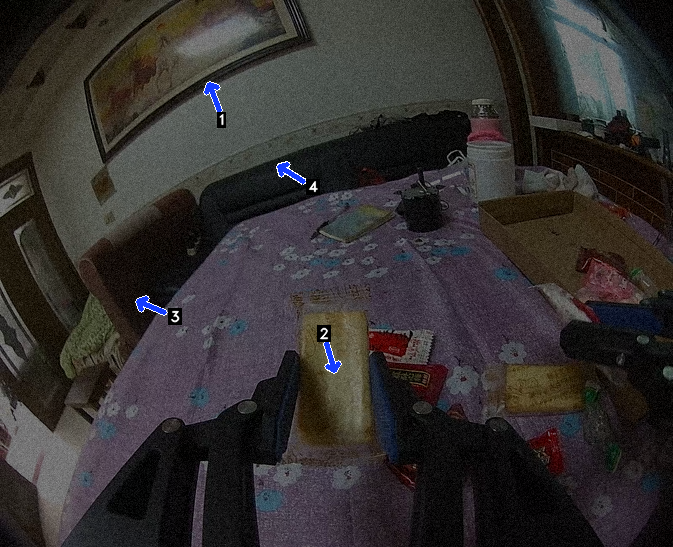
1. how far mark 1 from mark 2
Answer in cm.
191.5 centimeters or so.
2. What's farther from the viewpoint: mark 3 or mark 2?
Mark 3 is farther.
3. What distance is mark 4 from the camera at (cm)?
Looks like 133.3 centimeters.
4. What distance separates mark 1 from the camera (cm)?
Looks like 114.8 centimeters.
